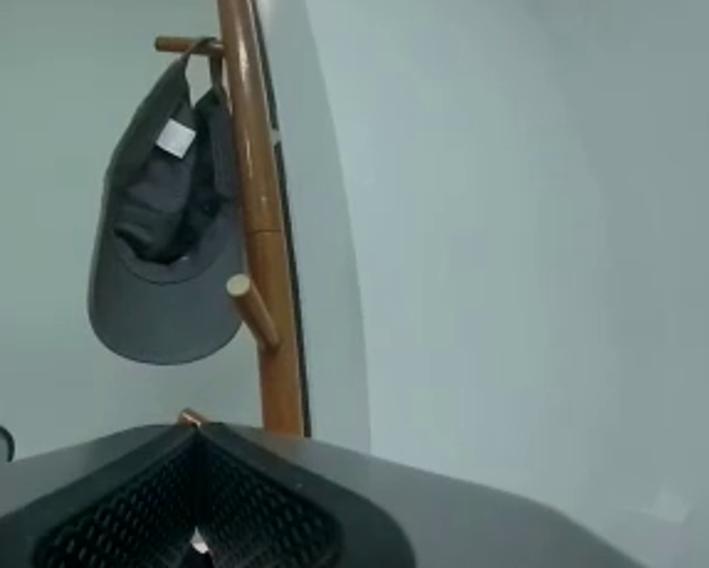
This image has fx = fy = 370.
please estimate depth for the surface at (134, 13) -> 0.649 m
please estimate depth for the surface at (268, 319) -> 0.269 m
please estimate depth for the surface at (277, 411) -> 0.291 m
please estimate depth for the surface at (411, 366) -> 0.706 m
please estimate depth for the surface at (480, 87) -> 0.893 m
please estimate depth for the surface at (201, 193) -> 0.304 m
